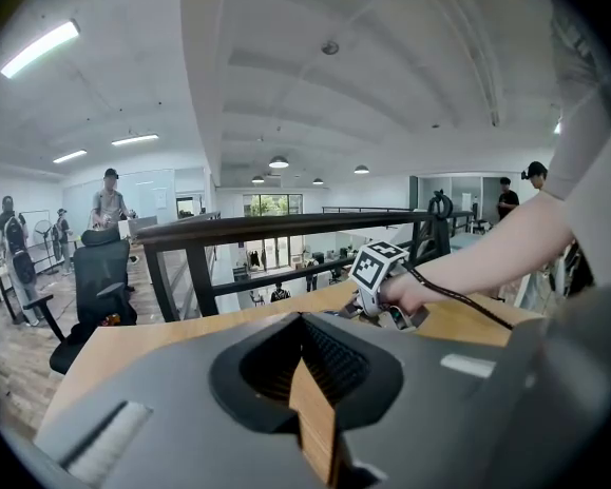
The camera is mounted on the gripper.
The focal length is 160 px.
depth of the spot at (299,131): 15.7 ft.
depth reading for the spot at (378,173): 21.8 ft.
which farther the spot at (253,104) or the spot at (177,242): The spot at (253,104).
